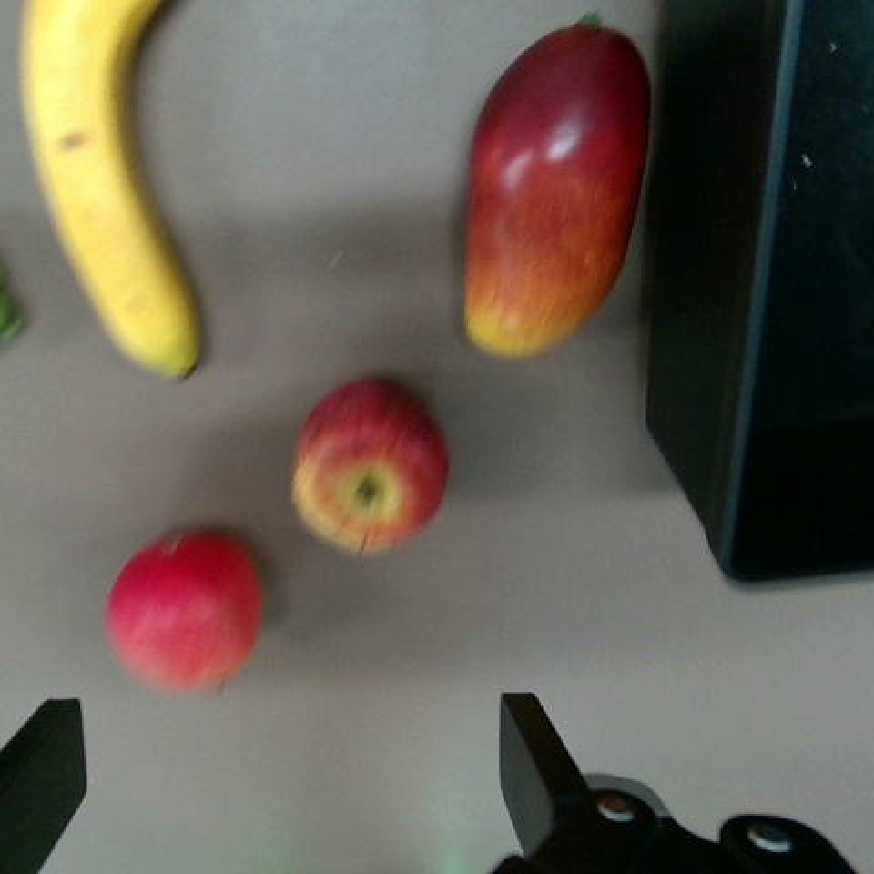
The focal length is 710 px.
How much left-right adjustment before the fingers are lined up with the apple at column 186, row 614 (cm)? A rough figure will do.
left: 6
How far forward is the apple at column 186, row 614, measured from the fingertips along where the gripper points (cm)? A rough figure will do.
17
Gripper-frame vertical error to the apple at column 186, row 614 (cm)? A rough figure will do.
down: 3
